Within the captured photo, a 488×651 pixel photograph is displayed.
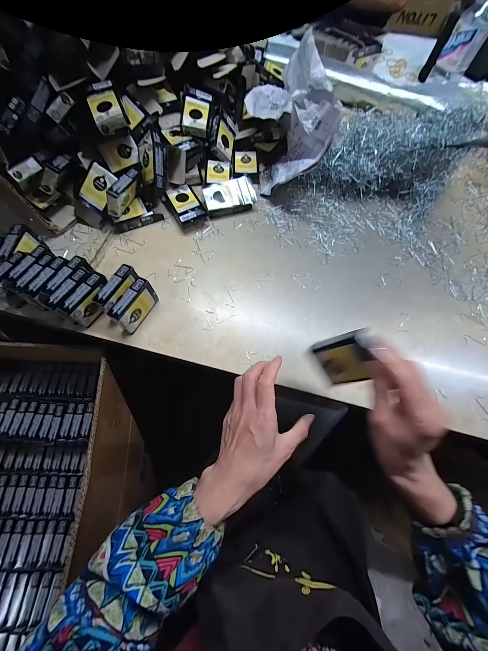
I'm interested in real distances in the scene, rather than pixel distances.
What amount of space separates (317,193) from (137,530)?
0.61 m

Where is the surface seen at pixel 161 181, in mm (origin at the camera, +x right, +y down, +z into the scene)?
(-145, -256, 431)

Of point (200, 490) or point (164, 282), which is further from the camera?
point (164, 282)

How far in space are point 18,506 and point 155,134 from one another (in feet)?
2.51

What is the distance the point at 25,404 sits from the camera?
0.50 metres

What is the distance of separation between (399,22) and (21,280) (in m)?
2.50

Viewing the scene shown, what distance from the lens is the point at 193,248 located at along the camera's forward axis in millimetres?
450

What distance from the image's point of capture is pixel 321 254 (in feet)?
1.48

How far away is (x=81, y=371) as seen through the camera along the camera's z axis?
515mm

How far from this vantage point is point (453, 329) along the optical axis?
0.40 metres

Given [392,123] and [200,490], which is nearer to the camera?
[200,490]

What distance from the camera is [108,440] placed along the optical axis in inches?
16.19

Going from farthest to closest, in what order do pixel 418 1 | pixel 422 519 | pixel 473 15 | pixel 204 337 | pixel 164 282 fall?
pixel 418 1 → pixel 473 15 → pixel 164 282 → pixel 204 337 → pixel 422 519

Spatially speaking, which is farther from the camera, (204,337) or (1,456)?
(1,456)

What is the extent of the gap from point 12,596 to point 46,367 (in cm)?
40.2

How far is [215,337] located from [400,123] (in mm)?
502

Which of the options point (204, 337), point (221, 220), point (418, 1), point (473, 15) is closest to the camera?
point (204, 337)

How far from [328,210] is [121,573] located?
59.9 centimetres

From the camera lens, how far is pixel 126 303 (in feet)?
1.12

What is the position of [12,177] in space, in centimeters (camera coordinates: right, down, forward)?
(-36.7, -23.6, 38.7)

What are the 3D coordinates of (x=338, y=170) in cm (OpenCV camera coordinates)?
(18.1, -29.7, 46.5)

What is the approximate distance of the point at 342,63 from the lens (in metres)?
0.62

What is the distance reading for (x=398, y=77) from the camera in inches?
27.40
